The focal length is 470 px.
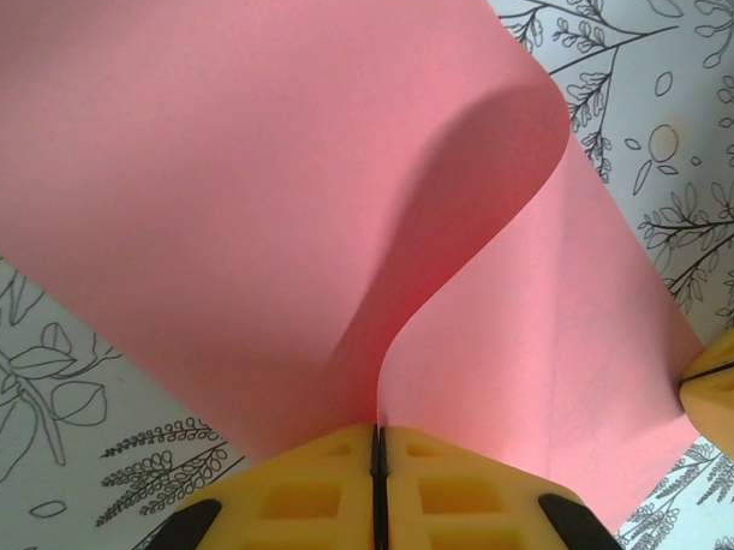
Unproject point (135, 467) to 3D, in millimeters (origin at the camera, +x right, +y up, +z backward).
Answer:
(-44, -37, -88)

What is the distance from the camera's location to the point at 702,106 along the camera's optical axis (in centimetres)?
11.5

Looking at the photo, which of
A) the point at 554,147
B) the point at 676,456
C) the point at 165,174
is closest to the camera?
the point at 165,174

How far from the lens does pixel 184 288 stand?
8.5 centimetres

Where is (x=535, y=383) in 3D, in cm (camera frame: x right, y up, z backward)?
(4.0, -2.6, -10.9)

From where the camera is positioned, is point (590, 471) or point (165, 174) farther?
point (590, 471)

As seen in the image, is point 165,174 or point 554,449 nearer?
point 165,174

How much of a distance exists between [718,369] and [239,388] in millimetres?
116

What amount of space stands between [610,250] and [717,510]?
9.3 centimetres

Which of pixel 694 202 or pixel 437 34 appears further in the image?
pixel 694 202

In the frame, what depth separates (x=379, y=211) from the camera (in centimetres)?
9.5

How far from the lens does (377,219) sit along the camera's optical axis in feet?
0.311

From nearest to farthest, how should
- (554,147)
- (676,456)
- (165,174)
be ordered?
(165,174) < (554,147) < (676,456)

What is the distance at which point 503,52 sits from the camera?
9.8cm

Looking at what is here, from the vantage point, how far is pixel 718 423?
112mm

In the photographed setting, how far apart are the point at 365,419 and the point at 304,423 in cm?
1.3

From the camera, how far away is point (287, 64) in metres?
0.086

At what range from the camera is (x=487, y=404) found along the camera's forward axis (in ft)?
0.347

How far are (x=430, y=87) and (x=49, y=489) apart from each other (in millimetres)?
105

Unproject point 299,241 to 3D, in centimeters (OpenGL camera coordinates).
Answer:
(-1.3, 0.6, -9.1)

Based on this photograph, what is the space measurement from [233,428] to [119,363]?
2.5 centimetres

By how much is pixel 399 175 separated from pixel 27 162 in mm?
65

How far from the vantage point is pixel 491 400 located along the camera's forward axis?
0.106m
